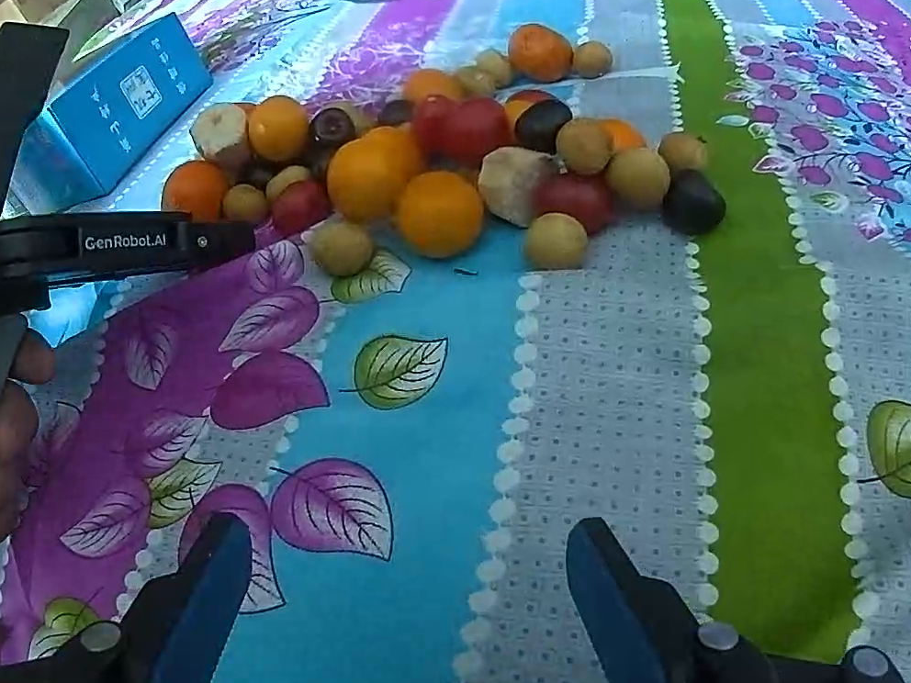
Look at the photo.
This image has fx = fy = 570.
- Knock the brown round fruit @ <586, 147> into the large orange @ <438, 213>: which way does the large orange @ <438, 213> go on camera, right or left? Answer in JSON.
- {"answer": "left"}
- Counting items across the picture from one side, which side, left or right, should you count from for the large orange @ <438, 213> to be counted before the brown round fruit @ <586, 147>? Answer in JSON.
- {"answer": "left"}
